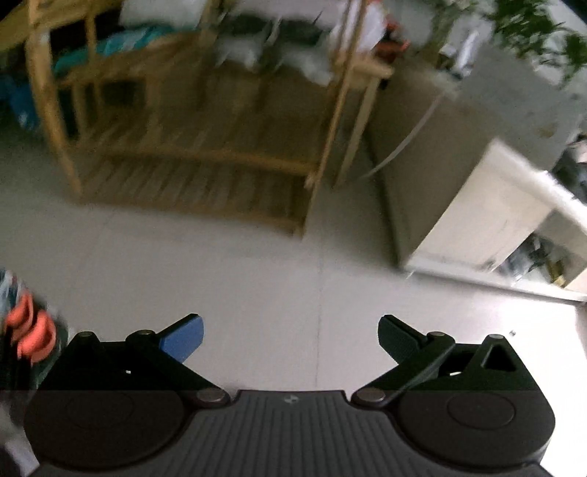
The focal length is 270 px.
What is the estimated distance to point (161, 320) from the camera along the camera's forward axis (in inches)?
20.42

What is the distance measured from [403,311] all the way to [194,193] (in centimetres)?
63.8

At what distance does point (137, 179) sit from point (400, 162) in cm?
79.2

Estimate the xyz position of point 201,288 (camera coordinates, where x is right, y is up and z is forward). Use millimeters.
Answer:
(-197, -84, 583)

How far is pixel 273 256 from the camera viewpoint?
670 mm

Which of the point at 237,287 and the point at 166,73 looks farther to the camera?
the point at 237,287

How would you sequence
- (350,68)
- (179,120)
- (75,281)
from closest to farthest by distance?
1. (350,68)
2. (75,281)
3. (179,120)

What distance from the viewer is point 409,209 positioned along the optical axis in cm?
66.2

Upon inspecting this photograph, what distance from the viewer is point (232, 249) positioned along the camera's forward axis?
2.170 feet

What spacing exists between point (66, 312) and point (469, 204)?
36.62 inches

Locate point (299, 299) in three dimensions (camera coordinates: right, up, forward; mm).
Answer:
(23, -110, 610)

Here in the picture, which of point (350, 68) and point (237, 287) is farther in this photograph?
point (237, 287)

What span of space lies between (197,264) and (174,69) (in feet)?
1.41

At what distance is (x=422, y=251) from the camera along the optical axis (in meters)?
0.62

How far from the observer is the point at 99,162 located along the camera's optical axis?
0.72 m

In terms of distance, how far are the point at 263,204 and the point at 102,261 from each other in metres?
0.46

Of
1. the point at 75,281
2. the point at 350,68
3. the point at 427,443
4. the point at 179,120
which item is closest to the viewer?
the point at 427,443

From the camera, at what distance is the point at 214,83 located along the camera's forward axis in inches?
39.98

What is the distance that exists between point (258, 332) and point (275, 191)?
0.41 metres

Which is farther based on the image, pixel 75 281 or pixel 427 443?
pixel 75 281

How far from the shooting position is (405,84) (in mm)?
717

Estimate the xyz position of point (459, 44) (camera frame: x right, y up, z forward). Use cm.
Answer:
(59.0, 71.8, 60.3)

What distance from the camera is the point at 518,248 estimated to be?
0.65 meters
